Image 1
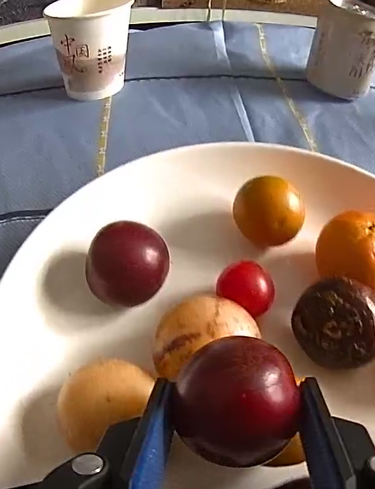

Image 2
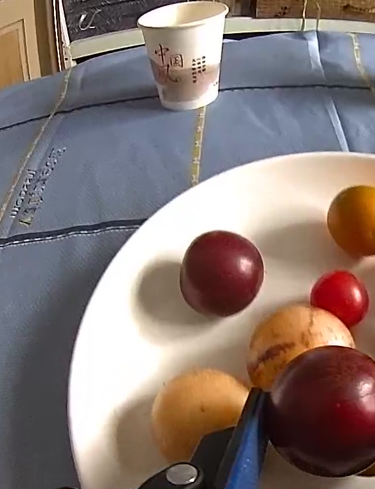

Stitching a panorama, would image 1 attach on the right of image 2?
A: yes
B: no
A: yes
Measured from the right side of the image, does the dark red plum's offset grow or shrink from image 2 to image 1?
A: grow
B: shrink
A: grow
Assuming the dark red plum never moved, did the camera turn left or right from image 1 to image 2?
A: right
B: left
B: left
